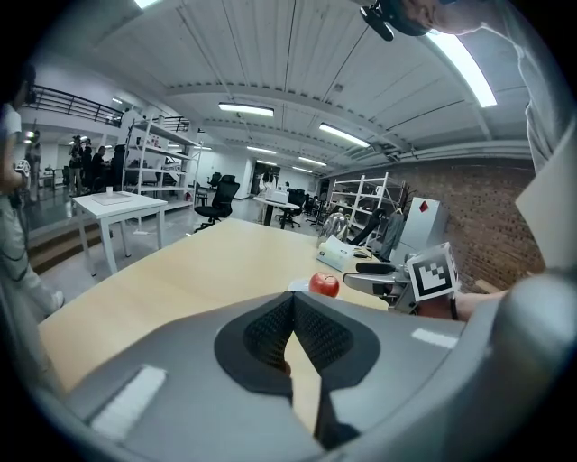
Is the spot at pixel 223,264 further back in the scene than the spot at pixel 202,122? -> no
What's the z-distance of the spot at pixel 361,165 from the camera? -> 436 cm
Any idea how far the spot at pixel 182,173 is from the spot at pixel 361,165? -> 559 cm
